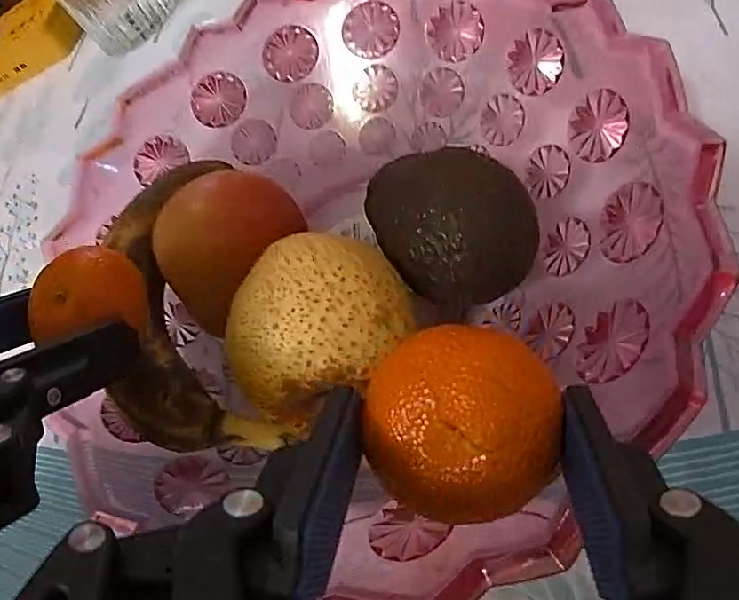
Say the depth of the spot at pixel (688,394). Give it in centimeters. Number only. 11.7
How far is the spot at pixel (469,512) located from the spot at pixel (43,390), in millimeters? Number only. 110
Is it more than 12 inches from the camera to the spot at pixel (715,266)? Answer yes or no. no
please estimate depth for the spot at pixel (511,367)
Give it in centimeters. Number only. 11.0
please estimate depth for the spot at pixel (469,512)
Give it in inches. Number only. 4.1
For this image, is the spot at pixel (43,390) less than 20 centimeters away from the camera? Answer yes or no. yes
